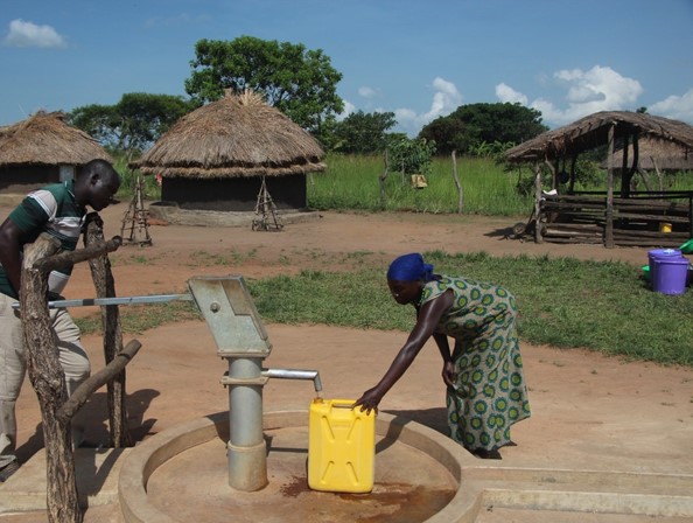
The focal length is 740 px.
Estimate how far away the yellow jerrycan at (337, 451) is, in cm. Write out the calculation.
Endpoints: (342, 399), (342, 493)
Real size ≈ 39.1 cm
Apparent size = 493 - 399 = 94 px
Distance = focal length · real size / apparent size = 740 · 39.1 / 94 = 307.8 cm
